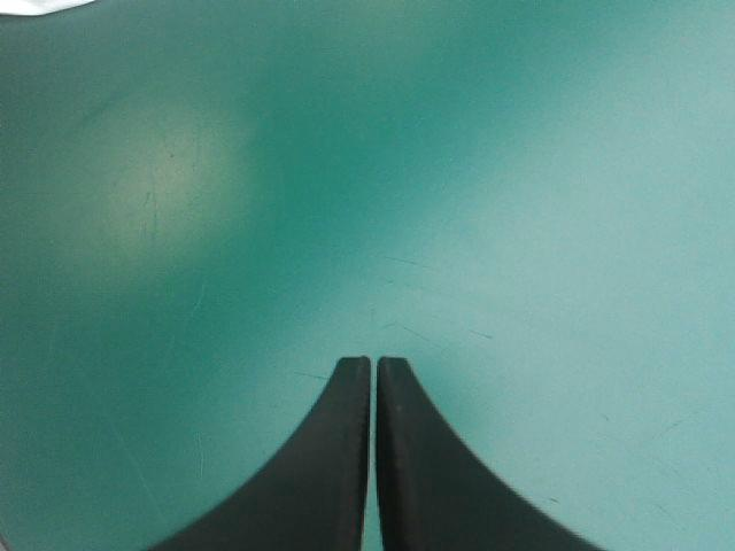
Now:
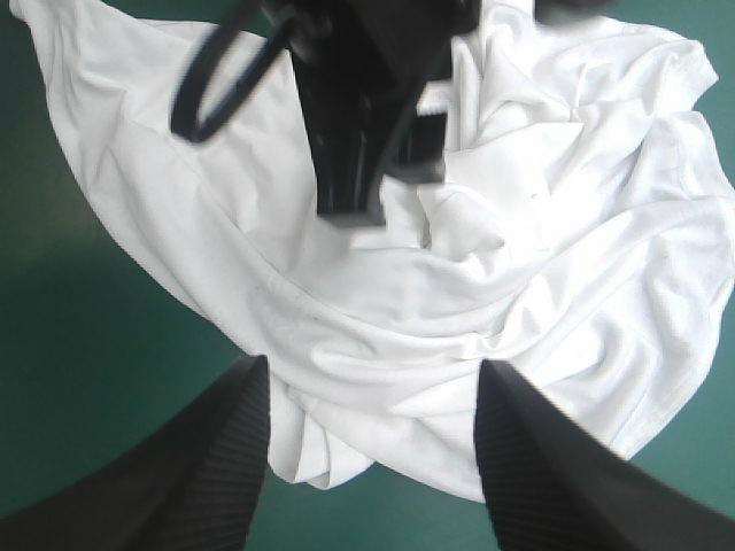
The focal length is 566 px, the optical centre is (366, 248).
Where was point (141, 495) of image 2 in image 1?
on the gripper
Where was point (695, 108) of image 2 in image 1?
out of view
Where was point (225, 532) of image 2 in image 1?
on the gripper
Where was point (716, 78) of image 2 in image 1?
out of view
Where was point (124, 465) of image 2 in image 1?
on the gripper
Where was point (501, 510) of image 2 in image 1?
on the gripper
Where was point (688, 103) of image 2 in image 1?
out of view
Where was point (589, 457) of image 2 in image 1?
on the gripper
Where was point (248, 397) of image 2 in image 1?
on the gripper
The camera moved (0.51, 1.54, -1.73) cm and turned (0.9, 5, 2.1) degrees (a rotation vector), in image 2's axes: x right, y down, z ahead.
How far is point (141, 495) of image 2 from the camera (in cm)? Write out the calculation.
Same point in image 1: it moves with the camera, so can't triangulate
Depth ≈ 7.0 cm
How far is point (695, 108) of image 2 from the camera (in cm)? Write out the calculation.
Same point in image 1: out of view, so can't triangulate
Depth ≈ 40.0 cm
